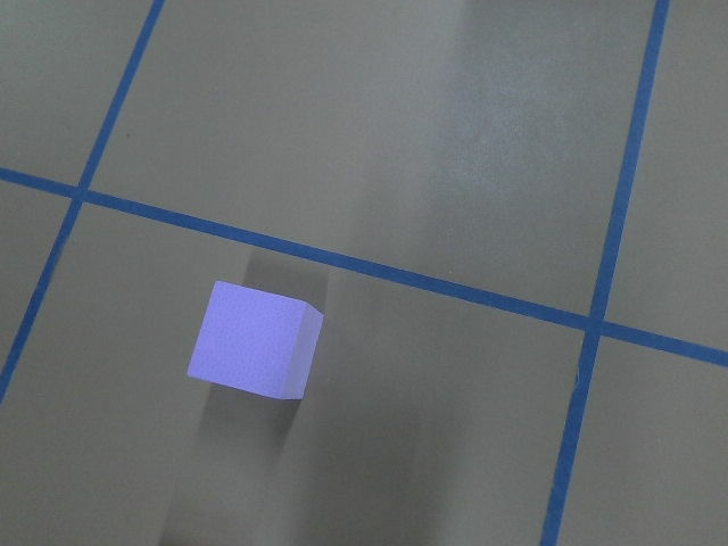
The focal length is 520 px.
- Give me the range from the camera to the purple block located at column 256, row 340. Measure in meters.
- roughly 0.319 meters
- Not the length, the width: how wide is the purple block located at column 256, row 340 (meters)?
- roughly 0.075 meters
